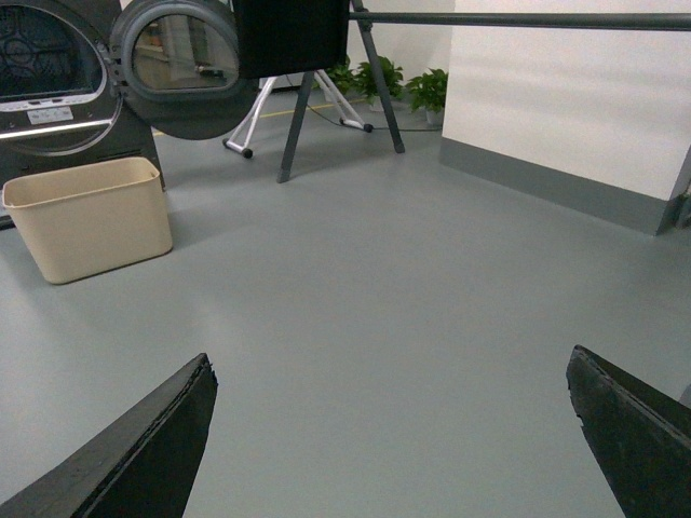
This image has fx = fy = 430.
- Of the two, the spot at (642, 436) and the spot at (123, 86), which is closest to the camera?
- the spot at (642, 436)
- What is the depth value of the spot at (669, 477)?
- approximately 72 mm
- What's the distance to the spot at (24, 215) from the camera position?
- approximately 1008 mm
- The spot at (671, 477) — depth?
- approximately 71 mm
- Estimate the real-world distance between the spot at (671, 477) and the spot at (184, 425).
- approximately 87 mm
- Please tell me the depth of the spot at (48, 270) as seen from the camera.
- approximately 1090 mm
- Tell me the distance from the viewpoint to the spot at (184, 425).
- approximately 84 mm
